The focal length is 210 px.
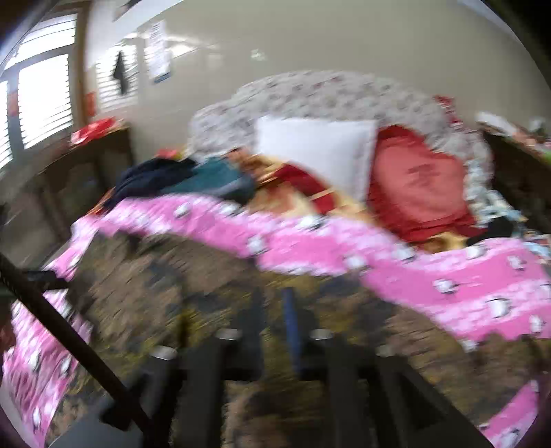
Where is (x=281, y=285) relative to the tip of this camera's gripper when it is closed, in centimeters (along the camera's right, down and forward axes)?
(1.0, 2.2, 12.3)

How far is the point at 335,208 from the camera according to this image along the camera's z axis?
48.8 centimetres

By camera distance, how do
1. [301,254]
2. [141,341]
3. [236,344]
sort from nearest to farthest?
[236,344] < [141,341] < [301,254]

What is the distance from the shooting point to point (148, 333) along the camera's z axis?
178 mm

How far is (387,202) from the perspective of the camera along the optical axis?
572mm

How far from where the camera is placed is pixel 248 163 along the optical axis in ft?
2.147

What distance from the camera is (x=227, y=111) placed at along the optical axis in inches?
30.59

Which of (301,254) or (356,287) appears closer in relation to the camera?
(356,287)

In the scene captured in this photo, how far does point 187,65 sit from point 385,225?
1390 millimetres

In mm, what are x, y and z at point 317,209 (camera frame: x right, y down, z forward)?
(106, -65, 485)

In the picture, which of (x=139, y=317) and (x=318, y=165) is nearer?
(x=139, y=317)

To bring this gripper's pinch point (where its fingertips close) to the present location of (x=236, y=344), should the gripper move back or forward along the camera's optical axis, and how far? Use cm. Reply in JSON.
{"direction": "back", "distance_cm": 5.9}

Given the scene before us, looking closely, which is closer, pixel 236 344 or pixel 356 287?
pixel 236 344

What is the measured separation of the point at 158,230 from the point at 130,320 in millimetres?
234

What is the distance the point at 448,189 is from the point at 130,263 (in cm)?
75.1

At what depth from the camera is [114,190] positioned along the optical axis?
0.514 metres

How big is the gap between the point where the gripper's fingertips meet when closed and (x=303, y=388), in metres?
0.100

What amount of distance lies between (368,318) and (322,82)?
2.537 feet

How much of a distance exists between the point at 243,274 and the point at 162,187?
0.407 meters

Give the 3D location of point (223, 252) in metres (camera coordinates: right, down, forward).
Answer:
(-0.069, 0.022, 0.299)

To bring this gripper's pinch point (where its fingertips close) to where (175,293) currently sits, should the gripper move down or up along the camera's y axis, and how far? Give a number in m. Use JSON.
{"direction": "down", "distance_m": 0.025}

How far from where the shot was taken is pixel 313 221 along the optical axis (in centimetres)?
38.8

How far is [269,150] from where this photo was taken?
671 mm

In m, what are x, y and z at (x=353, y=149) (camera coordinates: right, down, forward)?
(0.252, -0.272, 0.579)

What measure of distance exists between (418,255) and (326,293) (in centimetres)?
23.8

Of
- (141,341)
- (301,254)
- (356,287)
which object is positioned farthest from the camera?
(301,254)

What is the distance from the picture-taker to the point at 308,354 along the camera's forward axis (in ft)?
0.216
